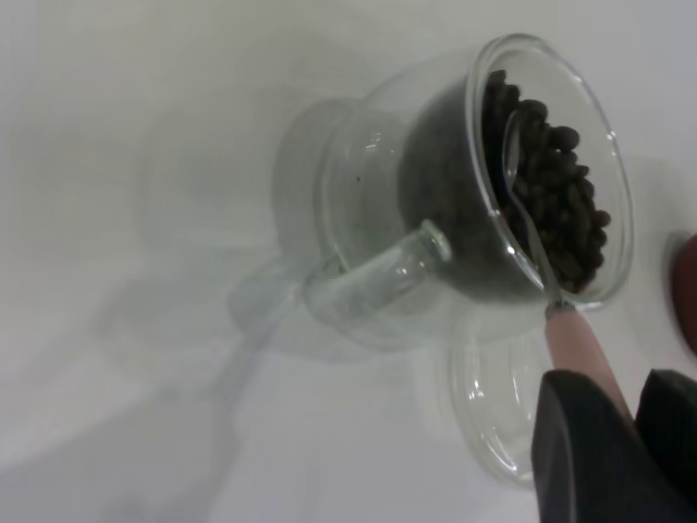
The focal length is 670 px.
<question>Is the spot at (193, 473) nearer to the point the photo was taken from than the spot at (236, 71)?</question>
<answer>yes</answer>
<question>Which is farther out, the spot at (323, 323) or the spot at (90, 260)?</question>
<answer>the spot at (323, 323)</answer>
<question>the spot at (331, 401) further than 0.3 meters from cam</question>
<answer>no</answer>
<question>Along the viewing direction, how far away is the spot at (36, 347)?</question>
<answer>0.174 meters</answer>
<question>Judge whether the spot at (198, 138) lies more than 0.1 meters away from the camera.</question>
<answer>yes</answer>
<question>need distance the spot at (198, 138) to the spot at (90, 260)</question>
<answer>0.057 meters</answer>
